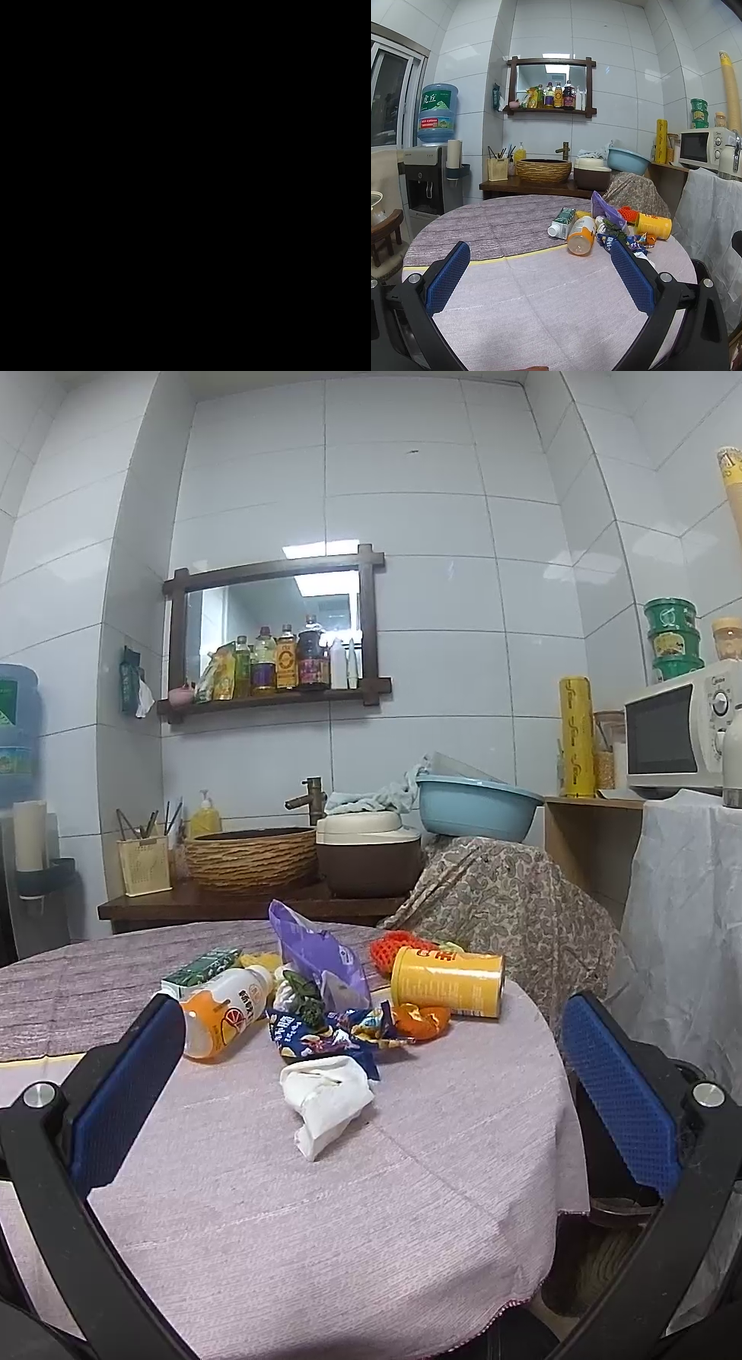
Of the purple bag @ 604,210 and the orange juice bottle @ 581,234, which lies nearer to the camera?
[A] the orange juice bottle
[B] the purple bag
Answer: A
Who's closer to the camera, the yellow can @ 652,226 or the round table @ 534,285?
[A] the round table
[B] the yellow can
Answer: A
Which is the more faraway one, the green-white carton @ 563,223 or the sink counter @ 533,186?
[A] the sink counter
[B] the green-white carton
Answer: A
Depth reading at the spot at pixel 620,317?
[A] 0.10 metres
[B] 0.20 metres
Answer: B
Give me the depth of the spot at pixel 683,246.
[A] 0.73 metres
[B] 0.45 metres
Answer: A
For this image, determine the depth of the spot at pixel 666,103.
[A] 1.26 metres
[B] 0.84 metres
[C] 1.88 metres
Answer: A
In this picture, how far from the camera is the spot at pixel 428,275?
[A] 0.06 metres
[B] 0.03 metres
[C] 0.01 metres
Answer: A
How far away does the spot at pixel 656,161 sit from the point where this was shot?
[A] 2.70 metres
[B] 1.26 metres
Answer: B
